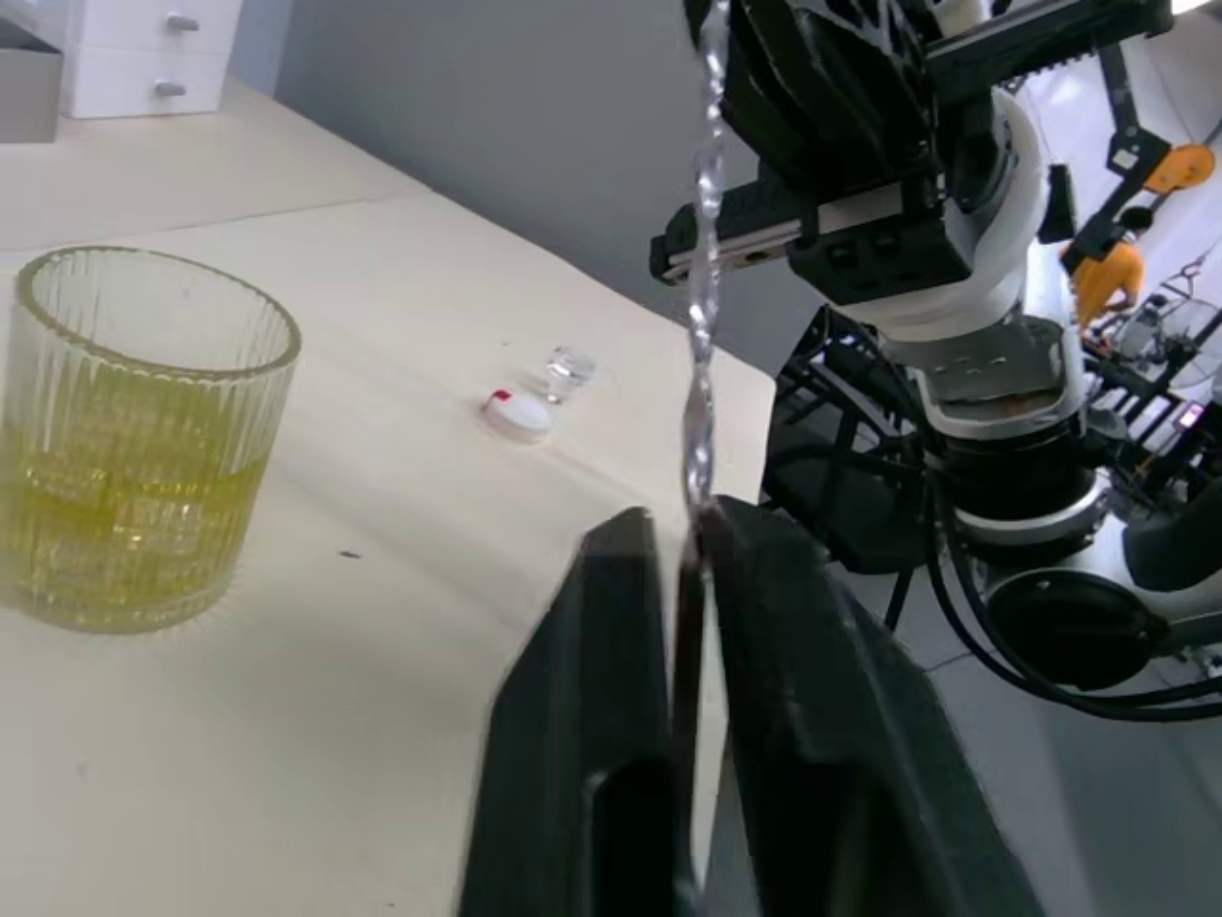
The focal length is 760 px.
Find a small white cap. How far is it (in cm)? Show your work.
Position in the image: (516, 415)
Endpoints: (485, 404), (550, 426)
Span in the image = sqrt((550 - 485)**2 + (426 - 404)**2) = 69 px
True span ~ 3.9 cm
Distance = focal length * true span / span in the image = 760 * 3.9 / 69 = 43.0 cm
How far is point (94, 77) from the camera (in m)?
0.50
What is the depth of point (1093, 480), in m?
0.30
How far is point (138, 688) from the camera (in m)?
0.21
